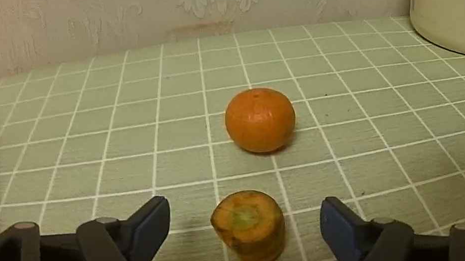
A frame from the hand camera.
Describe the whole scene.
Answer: A whole orange citrus fruit and a cut stub that looks like a carrot sit on a surface with a pale green tile pattern. Two dark gripper fingers reach in from the bottom, one on either side of the stub. Behind is a pale patterned wall, with part of a cream-coloured container in the upper right corner.
How far does the whole tangerine at [259, 119] lie from the point of view of this shot (mm)? Digits only.
Answer: 221
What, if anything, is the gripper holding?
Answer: Nothing; its fingers are open
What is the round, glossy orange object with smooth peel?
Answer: A tangerine or similar citrus fruit
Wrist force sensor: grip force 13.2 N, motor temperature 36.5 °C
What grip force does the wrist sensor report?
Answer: The grip force is 13.2 N.
Find the true width of the whole tangerine at [259, 119]. (Unit: mm) Digits only.
Answer: 43
